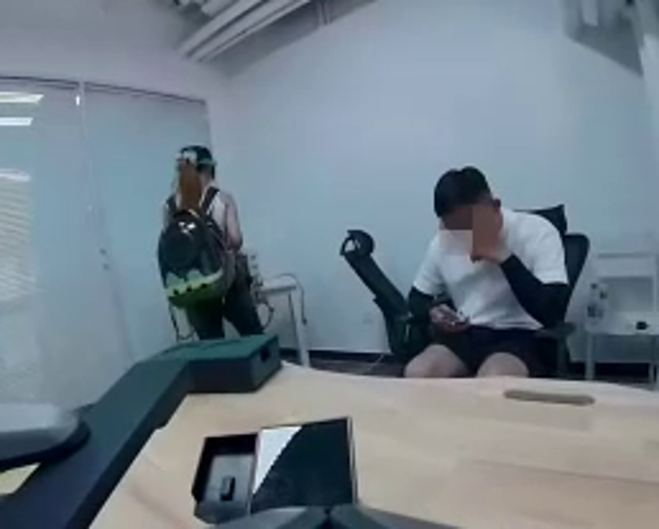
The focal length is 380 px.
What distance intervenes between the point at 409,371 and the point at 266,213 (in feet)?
7.620

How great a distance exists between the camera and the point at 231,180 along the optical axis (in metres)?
3.412

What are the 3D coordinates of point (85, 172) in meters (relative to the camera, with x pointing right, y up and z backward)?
(-1.706, 0.687, -2.471)

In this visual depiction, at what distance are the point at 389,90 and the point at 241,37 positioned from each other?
4.303 ft

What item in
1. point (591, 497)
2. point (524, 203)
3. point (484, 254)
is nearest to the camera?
point (591, 497)

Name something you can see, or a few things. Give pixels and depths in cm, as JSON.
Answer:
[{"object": "handset", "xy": [305, 466], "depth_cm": 22.7}]

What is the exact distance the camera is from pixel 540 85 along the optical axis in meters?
1.974

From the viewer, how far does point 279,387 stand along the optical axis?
2.043 ft

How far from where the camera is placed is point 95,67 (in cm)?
250.6

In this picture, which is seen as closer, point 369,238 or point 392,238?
point 369,238

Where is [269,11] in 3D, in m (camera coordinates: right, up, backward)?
(-0.425, 1.831, -2.578)

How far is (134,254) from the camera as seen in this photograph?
272.5 centimetres

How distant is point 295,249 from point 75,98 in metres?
1.991

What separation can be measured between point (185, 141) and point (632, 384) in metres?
3.569

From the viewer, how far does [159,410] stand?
0.198 m

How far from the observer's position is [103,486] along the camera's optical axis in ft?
0.433

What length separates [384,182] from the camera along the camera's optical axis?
2.601 m

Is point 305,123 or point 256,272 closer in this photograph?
point 256,272
